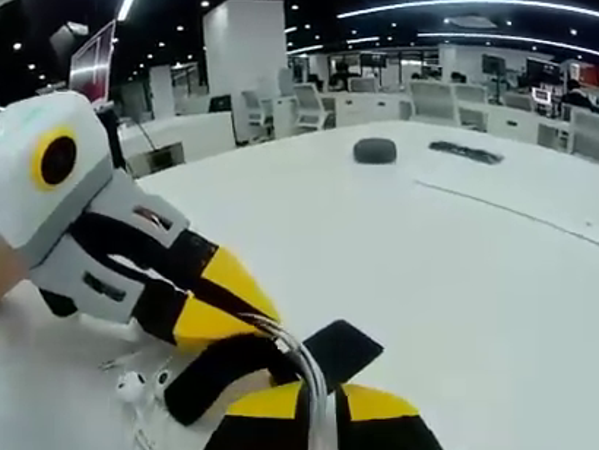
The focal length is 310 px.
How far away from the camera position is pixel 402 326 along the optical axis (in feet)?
0.55

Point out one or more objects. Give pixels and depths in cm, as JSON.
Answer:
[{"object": "white desk", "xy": [558, 329], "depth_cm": 13.9}]

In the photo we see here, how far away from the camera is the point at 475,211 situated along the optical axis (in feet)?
1.02

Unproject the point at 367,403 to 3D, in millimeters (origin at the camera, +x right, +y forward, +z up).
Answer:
(22, 88, -59)

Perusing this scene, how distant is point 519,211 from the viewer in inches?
11.85

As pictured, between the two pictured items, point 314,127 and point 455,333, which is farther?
point 314,127

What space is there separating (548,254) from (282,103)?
3518 mm

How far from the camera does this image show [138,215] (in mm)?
148

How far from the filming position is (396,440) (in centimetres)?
6.6

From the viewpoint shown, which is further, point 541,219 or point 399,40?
point 399,40

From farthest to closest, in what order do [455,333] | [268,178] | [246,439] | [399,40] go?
[399,40], [268,178], [455,333], [246,439]

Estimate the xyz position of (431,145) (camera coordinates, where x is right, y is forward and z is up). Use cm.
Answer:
(26.8, 58.2, 16.9)

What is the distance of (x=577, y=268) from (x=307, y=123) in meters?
3.27

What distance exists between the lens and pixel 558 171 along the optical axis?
1.523 feet

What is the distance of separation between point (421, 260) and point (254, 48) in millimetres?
4530

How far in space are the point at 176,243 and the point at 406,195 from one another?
29.2cm

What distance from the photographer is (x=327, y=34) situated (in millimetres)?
4890

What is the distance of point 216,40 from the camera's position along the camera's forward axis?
3.85m
